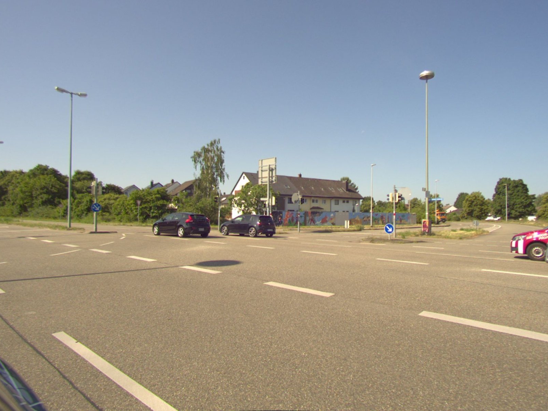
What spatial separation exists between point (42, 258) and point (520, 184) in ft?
303

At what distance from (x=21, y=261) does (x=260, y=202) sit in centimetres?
3594

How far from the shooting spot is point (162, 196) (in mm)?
49130

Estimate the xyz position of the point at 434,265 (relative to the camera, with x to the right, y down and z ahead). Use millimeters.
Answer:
(4410, 1610, 9356)

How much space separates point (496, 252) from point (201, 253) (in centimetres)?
1244

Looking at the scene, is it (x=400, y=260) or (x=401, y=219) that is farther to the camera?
(x=401, y=219)

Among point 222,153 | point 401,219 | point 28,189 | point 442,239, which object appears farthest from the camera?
point 28,189

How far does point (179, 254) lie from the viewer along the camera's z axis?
11.3 meters

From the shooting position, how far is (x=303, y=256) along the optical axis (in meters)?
10.9

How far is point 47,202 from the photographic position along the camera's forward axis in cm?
7193

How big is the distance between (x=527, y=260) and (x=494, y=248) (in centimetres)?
499

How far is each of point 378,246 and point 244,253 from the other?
823 cm

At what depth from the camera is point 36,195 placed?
72.5 m

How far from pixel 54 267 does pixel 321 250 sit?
881 centimetres

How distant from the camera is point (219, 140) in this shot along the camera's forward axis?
171 ft

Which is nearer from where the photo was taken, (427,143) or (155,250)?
(155,250)

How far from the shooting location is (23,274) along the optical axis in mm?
7818

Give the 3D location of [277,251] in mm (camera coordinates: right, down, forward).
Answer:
(147, 1643, 12570)

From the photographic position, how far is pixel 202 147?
51546mm

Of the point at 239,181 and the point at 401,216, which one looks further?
the point at 239,181

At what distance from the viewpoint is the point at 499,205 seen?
258ft

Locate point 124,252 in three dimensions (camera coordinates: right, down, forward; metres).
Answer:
(-5.13, 1.57, 11.85)

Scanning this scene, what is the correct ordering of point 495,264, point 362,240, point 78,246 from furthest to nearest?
point 362,240
point 78,246
point 495,264
